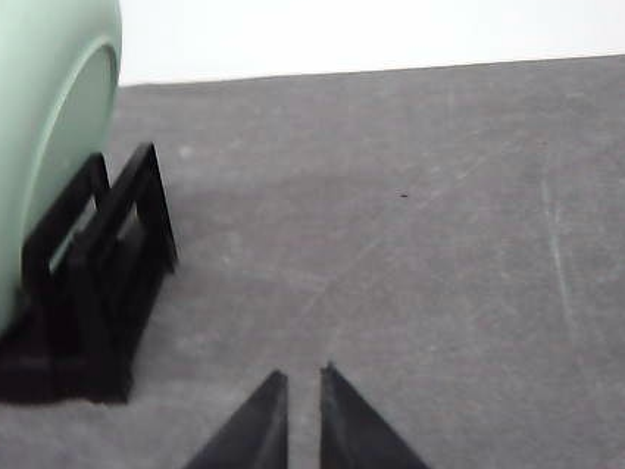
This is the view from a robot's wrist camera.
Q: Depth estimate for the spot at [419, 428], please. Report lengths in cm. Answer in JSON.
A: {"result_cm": 28.2}
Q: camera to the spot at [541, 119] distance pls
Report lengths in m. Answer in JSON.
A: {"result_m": 0.563}
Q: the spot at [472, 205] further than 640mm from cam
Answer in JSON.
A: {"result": false}
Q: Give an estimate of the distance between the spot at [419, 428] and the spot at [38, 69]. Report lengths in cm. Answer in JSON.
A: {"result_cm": 20.7}
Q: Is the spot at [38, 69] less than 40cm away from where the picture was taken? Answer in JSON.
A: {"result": true}
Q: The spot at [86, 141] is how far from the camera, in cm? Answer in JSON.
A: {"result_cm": 31.8}
